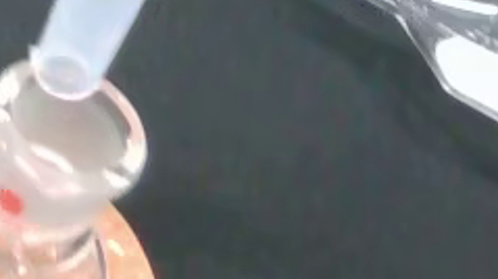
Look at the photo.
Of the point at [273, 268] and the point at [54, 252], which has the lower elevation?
the point at [273, 268]
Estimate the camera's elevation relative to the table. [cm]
~27 centimetres
